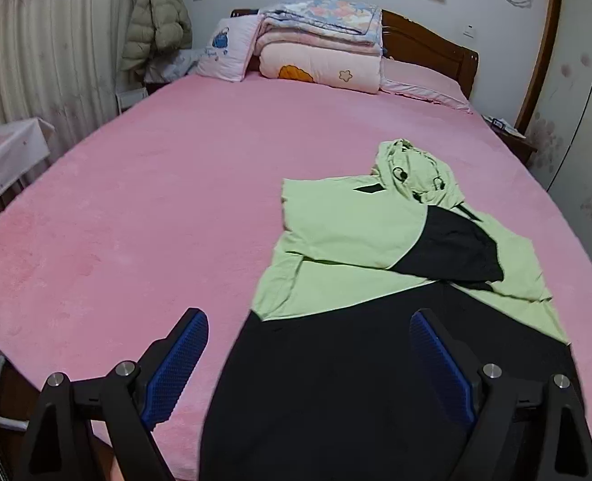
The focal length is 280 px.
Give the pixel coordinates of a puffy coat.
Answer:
(154, 9)

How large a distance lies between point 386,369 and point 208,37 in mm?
2274

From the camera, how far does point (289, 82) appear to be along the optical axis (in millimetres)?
1188

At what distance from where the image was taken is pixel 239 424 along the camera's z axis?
0.755ft

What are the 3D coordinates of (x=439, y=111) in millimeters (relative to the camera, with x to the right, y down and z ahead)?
(756, -686, 1220)

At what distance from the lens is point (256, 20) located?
3.370ft

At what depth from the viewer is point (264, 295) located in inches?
13.22

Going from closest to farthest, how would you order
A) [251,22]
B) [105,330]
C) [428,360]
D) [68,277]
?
1. [428,360]
2. [105,330]
3. [68,277]
4. [251,22]

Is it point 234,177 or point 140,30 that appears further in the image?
point 140,30

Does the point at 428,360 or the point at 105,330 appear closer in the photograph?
the point at 428,360

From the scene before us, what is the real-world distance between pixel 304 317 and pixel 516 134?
200.4cm

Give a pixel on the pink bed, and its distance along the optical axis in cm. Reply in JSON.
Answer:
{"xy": [150, 202], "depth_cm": 48.4}

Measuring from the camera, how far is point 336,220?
1.526ft

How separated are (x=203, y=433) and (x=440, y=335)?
0.836 feet

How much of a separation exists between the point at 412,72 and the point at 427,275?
1.542m

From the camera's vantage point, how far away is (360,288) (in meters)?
0.369

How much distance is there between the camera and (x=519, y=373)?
0.267 meters

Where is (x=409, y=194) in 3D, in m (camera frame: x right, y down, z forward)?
(0.246, -0.099, 0.565)

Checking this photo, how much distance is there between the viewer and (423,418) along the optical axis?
23.9 centimetres
